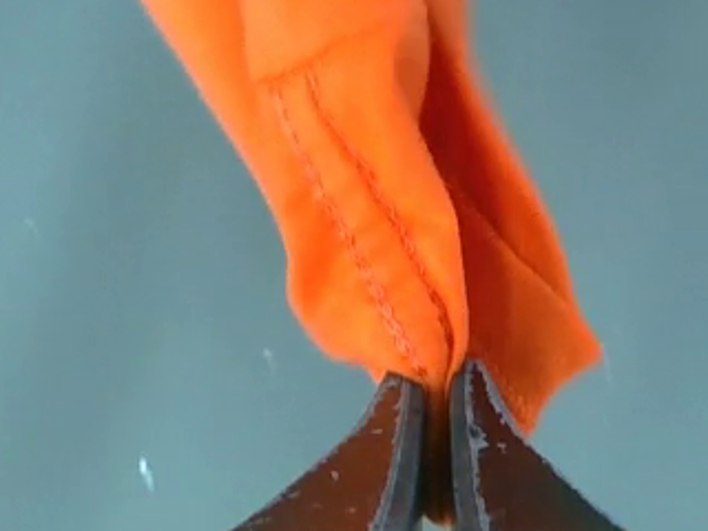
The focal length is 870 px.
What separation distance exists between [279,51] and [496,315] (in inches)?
2.37

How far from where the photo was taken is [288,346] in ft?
1.476

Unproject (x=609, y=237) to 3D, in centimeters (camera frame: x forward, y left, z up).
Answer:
(41.2, -12.5, 1.4)

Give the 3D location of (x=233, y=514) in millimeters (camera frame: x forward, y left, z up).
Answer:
(456, 61, -128)

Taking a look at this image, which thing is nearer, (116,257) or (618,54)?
(618,54)

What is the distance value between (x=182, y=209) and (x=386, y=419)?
36.6 centimetres

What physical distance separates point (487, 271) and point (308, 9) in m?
0.056

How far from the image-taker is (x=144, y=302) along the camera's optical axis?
0.468 metres

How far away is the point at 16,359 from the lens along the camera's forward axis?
1.591ft

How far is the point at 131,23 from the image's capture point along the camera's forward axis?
18.57 inches

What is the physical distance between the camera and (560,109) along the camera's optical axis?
418mm

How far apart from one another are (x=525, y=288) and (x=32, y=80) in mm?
398

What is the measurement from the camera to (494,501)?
3.38 inches

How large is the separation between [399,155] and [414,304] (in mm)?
25

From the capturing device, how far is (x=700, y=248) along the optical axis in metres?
0.402

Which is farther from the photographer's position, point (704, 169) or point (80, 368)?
point (80, 368)

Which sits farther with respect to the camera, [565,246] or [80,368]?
[80,368]

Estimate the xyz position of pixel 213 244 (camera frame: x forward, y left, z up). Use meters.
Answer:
(0.460, 0.071, 0.011)

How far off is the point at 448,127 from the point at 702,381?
292mm

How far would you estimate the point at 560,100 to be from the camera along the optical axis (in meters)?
0.418

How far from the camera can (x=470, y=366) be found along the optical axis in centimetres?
13.6
